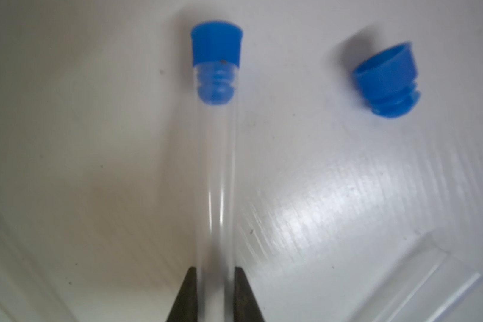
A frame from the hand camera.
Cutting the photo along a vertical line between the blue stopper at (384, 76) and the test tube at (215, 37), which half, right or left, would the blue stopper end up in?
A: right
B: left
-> A
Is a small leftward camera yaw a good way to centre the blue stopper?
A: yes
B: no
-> B
